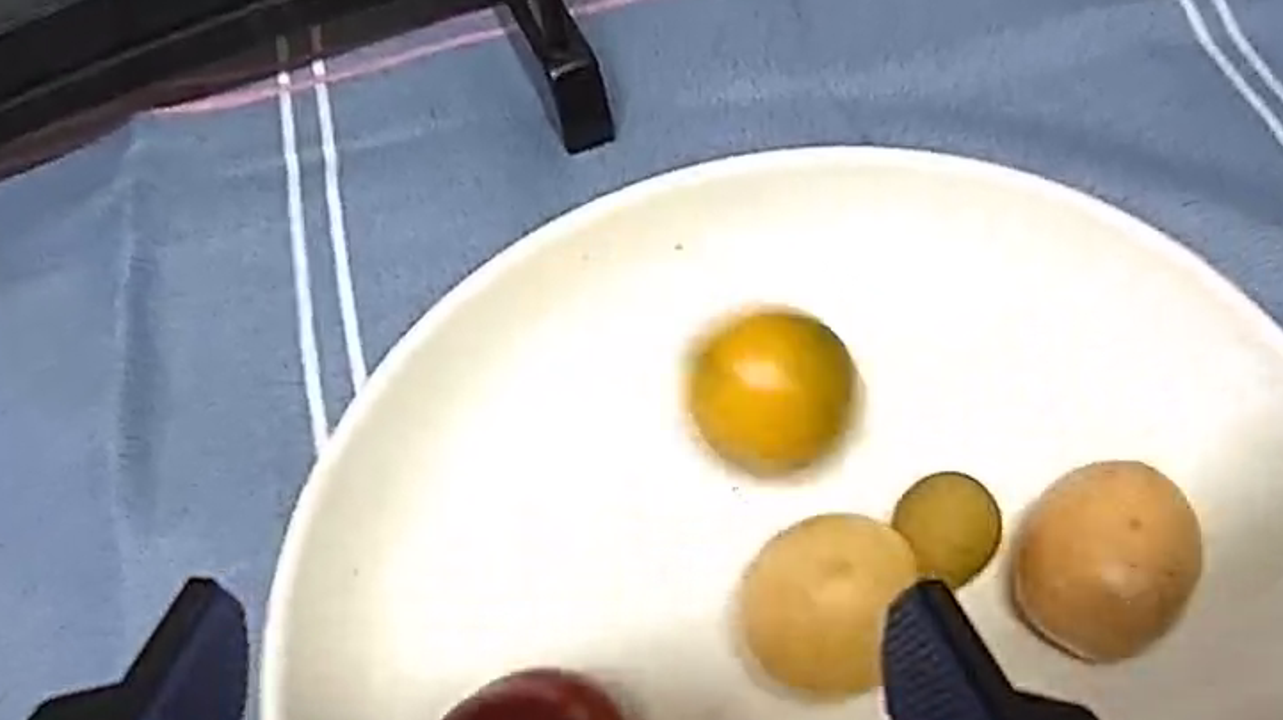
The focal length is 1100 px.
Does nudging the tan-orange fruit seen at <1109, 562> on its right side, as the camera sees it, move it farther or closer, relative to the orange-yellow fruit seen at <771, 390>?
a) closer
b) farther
a) closer
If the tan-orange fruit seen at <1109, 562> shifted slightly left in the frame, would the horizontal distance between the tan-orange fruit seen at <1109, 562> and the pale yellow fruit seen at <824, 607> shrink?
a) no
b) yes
b) yes
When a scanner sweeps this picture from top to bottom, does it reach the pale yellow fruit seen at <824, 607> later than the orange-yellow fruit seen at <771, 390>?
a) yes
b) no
a) yes
